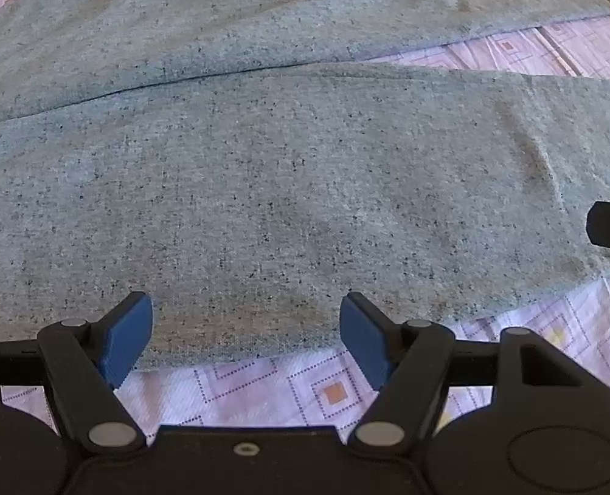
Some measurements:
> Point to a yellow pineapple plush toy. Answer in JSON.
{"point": null}
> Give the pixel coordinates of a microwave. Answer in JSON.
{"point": null}
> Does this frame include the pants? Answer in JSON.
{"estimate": true}
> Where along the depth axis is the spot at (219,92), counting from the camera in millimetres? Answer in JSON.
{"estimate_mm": 279}
